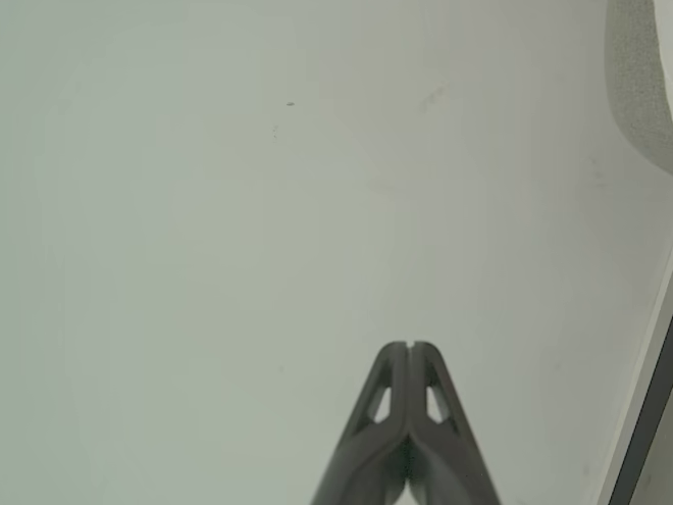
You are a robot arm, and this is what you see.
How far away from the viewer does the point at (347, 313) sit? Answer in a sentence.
The range from the camera to the point at (347, 313) is 70.1 cm.

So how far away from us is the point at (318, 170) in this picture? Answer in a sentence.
The z-distance from the camera to the point at (318, 170) is 64.9 cm.

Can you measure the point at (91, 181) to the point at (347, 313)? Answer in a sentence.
The real-world distance between the point at (91, 181) and the point at (347, 313) is approximately 35.5 cm.

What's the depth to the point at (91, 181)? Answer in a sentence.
Relative to the camera, the point at (91, 181) sits at a depth of 67.4 cm.

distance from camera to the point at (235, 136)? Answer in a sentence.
The photo places the point at (235, 136) at a depth of 64.6 cm.

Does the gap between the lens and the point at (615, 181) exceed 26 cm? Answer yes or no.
Yes

